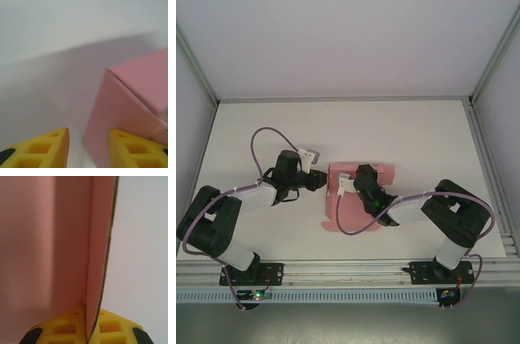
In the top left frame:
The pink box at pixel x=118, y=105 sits 83 millimeters from the camera.
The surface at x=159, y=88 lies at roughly 76 millimeters from the camera.
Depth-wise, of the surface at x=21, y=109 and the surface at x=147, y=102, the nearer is the surface at x=147, y=102.
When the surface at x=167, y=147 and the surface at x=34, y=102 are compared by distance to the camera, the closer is the surface at x=167, y=147.
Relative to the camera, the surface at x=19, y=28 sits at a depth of 170 millimeters.
